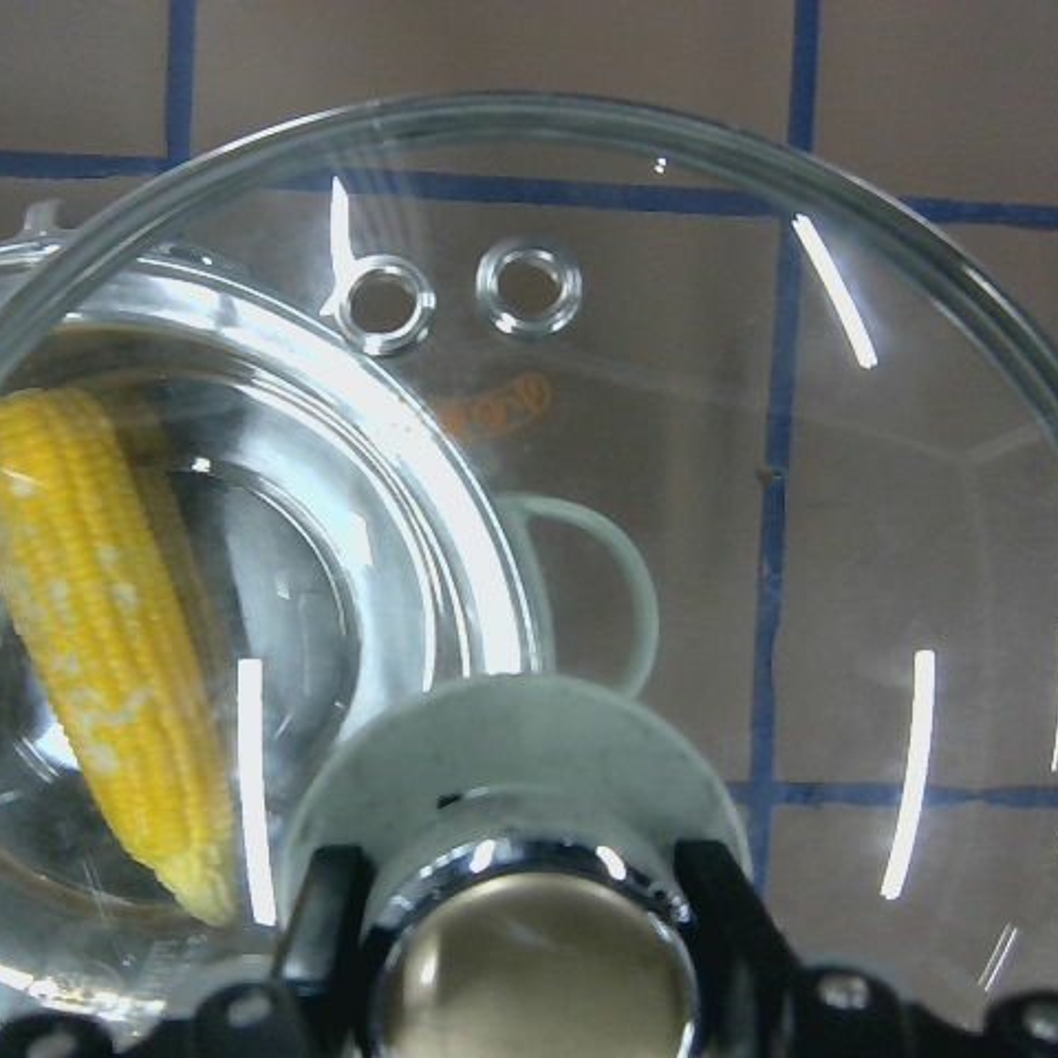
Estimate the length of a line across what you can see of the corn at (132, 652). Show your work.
Physical size ≈ 4.3 cm
Endpoints: (45, 687), (189, 631)
Size in pixels = √((189 − 45)² + (687 − 631)²) = 155 px
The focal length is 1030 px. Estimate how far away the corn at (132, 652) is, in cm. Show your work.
Depth = focal length × physical size ÷ size in pixels = 1030 × 4.3 ÷ 155 = 28.6 cm
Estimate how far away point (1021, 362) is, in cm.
18.1
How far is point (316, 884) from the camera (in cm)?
14.2
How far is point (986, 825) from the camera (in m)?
0.43
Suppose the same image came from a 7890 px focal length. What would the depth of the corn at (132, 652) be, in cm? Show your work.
Depth = focal length × physical size ÷ size in pixels = 7890 × 4.3 ÷ 155 = 218.9 cm
